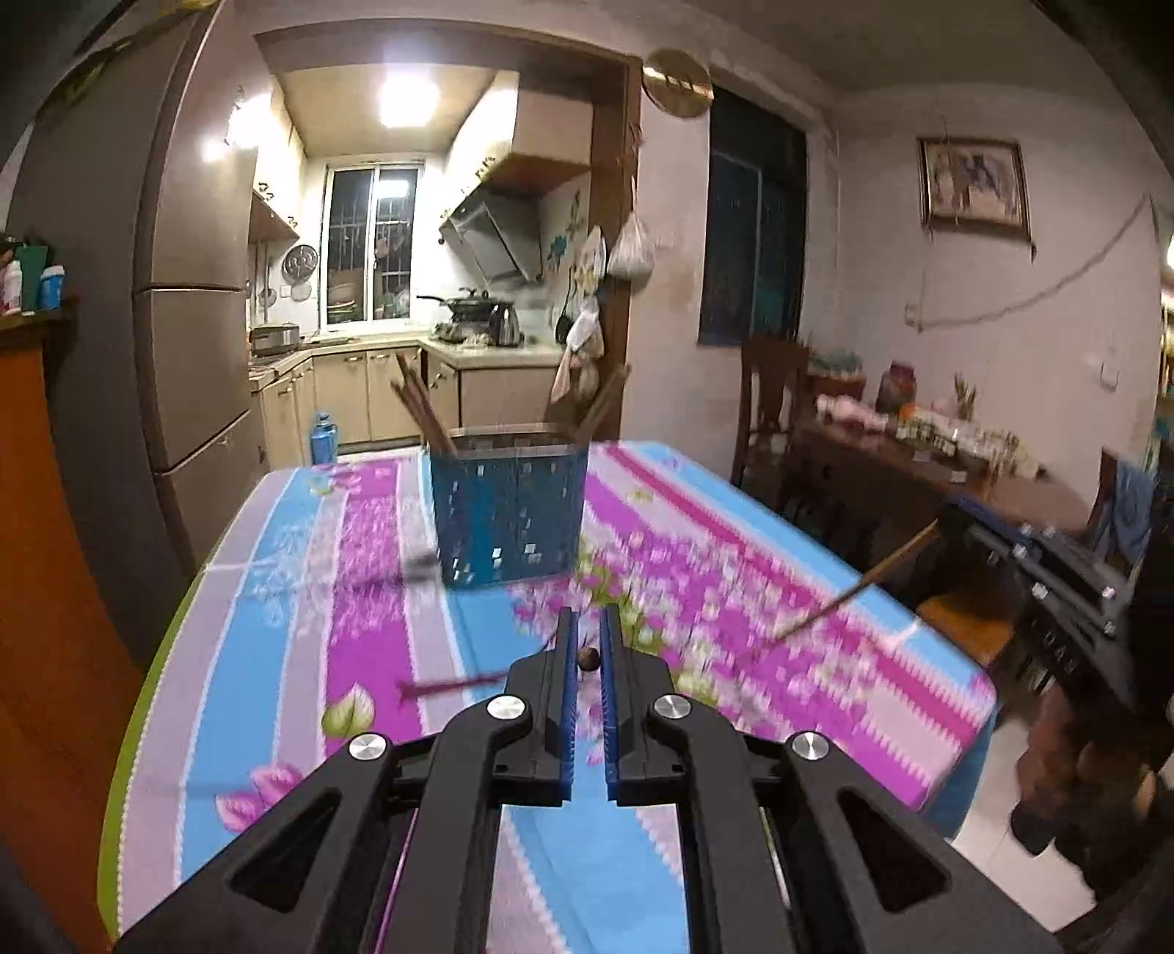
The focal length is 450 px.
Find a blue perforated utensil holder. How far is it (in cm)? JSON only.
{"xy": [511, 514], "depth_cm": 41.6}
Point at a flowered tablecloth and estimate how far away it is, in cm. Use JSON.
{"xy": [309, 588], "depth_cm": 40.3}
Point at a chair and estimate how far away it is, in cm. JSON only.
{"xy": [771, 397], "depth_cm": 204.4}
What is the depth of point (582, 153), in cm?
150.9
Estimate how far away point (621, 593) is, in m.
0.449
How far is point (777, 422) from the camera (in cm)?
208.0
